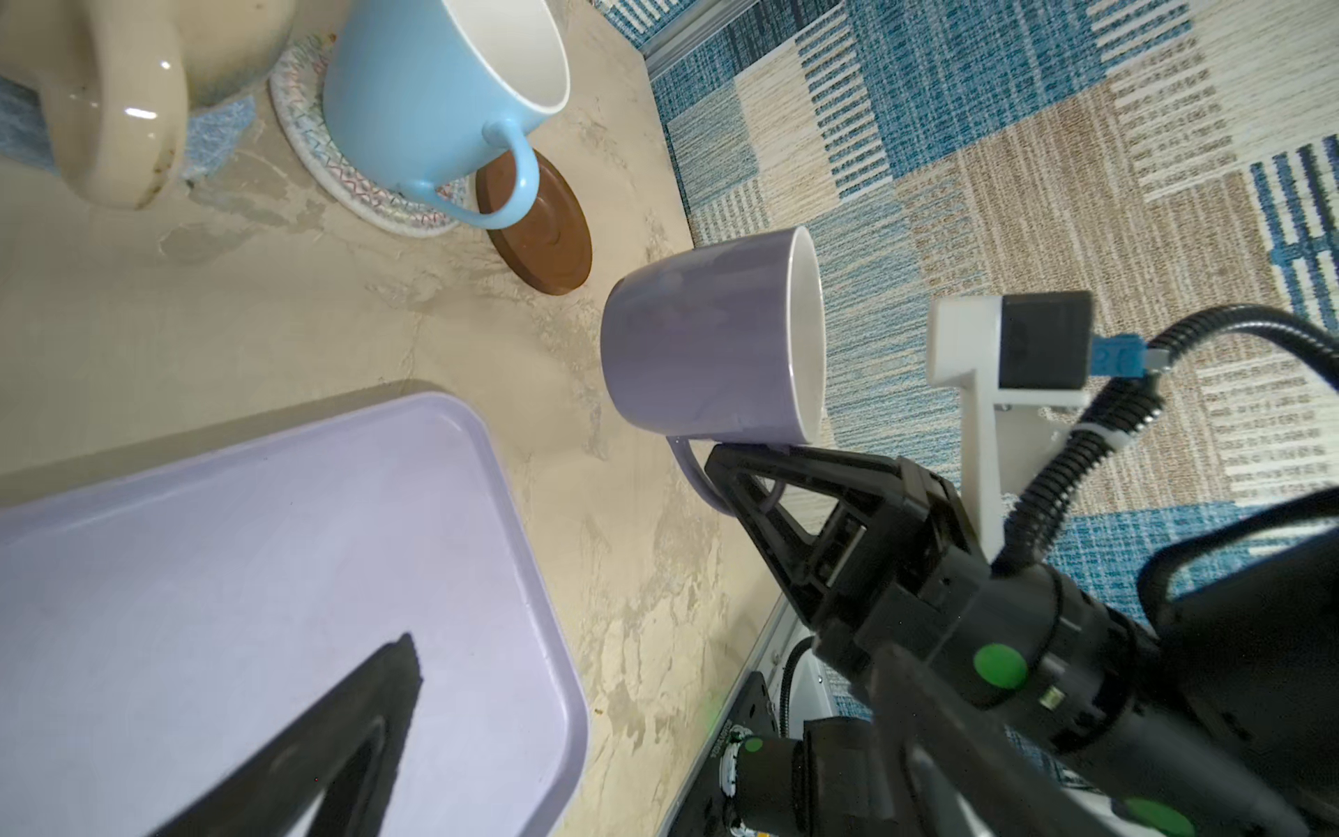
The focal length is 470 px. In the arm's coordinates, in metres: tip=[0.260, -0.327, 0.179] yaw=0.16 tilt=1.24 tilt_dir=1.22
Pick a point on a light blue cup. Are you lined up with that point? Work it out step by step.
Light blue cup: pixel (448, 77)
Where the gripper would land if it went straight down: (286, 682)
Offset right in the image ≈ -0.044 m (measured in the arm's xy plane; from this camera angle, the point appears right of the landing spot)
Offset up in the image ≈ 0.202 m
Image right, in the arm's axes = (cos(yaw), sin(yaw)) = (cos(0.16), sin(0.16)) = (0.987, 0.159)
Image up, in the arm's axes = (-sin(yaw), cos(yaw)) = (-0.159, 0.987)
Move = offset right × image right + offset up × image up = -0.044 × (0.987, 0.159) + 0.202 × (-0.159, 0.987) = (-0.076, 0.192) m
New position = tip + move = (0.260, -0.327) + (-0.076, 0.192) = (0.184, -0.135) m
Distance to move = √((-0.076)² + 0.192²) = 0.206 m
Lined up (within 0.02 m)? 0.206 ≥ 0.02, so no
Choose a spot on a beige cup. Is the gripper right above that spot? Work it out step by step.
Beige cup: pixel (118, 62)
Where the gripper would land if it went straight down: (286, 682)
Offset right in the image ≈ -0.110 m
Offset up in the image ≈ 0.123 m
Image right, in the arm's axes = (cos(yaw), sin(yaw)) = (cos(0.16), sin(0.16)) = (0.987, 0.159)
Image up, in the arm's axes = (-sin(yaw), cos(yaw)) = (-0.159, 0.987)
Move = offset right × image right + offset up × image up = -0.110 × (0.987, 0.159) + 0.123 × (-0.159, 0.987) = (-0.128, 0.104) m
New position = tip + move = (0.260, -0.327) + (-0.128, 0.104) = (0.132, -0.223) m
Distance to move = √((-0.128)² + 0.104²) = 0.165 m
Lined up (within 0.02 m)? 0.165 ≥ 0.02, so no
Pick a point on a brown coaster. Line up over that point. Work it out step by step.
Brown coaster: pixel (541, 245)
Where the gripper would land if it went straight down: (286, 682)
Offset right in the image ≈ 0.079 m
Offset up in the image ≈ 0.268 m
Image right, in the arm's axes = (cos(yaw), sin(yaw)) = (cos(0.16), sin(0.16)) = (0.987, 0.159)
Image up, in the arm's axes = (-sin(yaw), cos(yaw)) = (-0.159, 0.987)
Move = offset right × image right + offset up × image up = 0.079 × (0.987, 0.159) + 0.268 × (-0.159, 0.987) = (0.035, 0.277) m
New position = tip + move = (0.260, -0.327) + (0.035, 0.277) = (0.295, -0.050) m
Distance to move = √(0.035² + 0.277²) = 0.279 m
Already lined up (within 0.02 m)? 0.279 ≥ 0.02, so no
